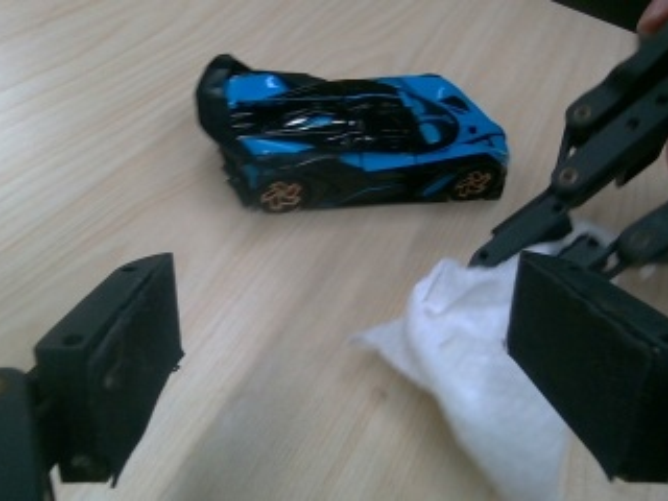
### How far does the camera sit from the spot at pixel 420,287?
roughly 15.0 cm

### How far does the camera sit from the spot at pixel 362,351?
roughly 16.4 cm

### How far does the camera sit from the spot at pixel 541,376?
roughly 8.8 cm

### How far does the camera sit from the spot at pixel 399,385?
roughly 16.0 cm

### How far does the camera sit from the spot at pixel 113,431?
roughly 6.5 cm

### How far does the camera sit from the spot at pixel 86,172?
roughly 18.5 cm

